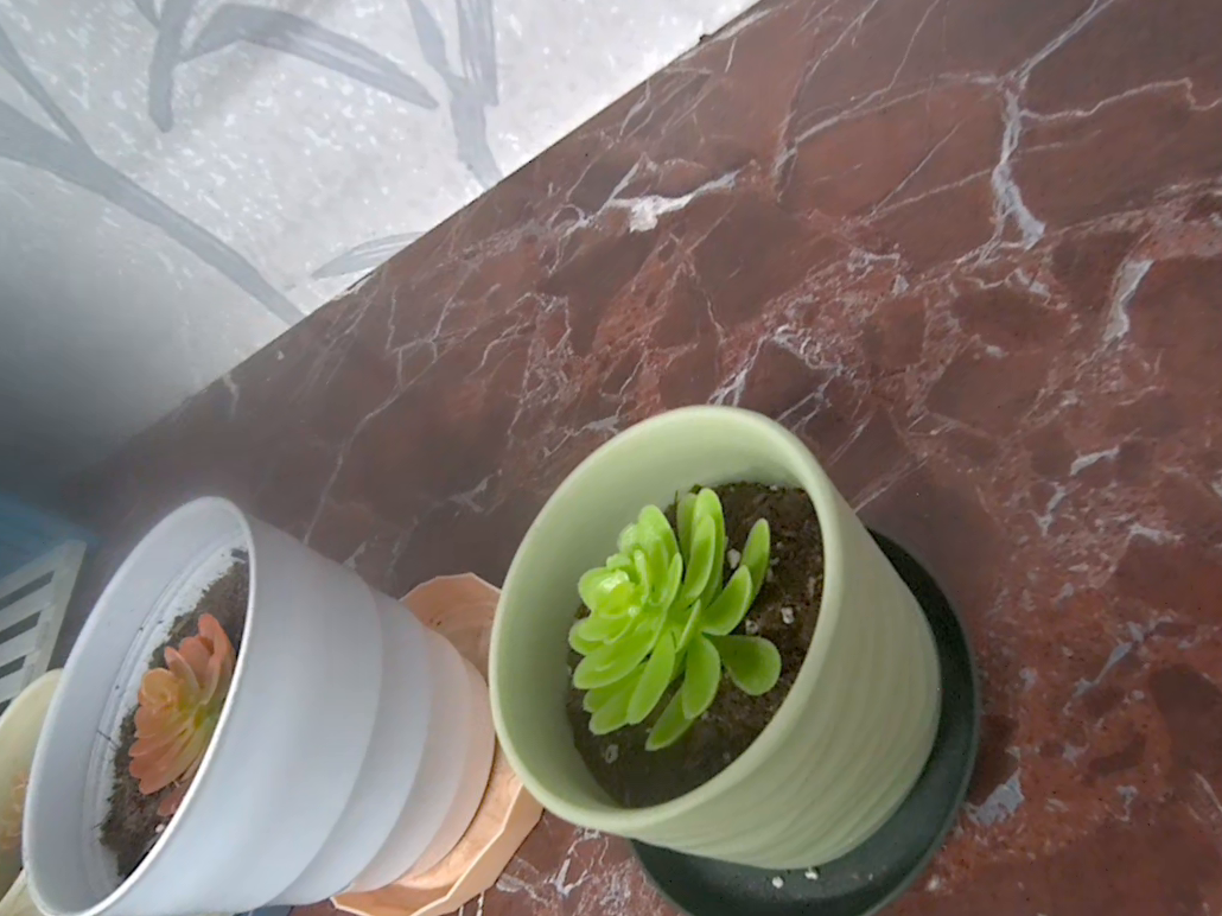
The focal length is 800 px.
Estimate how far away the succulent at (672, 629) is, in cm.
19.4
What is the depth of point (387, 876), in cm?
29.6
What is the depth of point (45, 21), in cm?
44.7
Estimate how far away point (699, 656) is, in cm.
19.8
